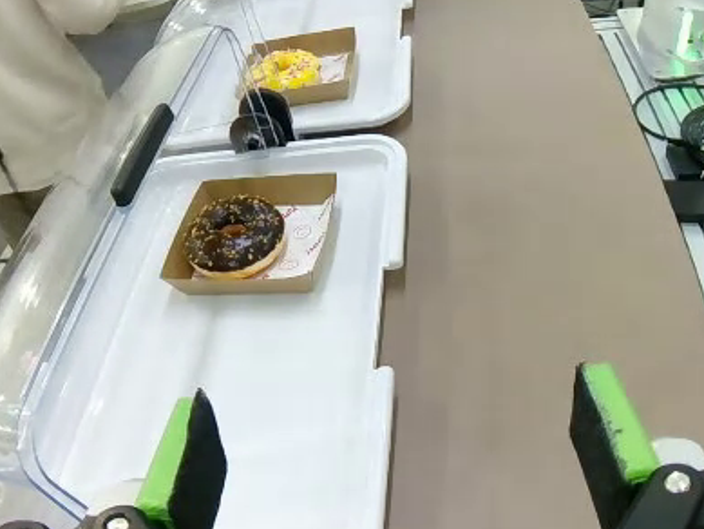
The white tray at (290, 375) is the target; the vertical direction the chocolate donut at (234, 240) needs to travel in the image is down.
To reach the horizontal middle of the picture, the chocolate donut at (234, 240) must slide right.
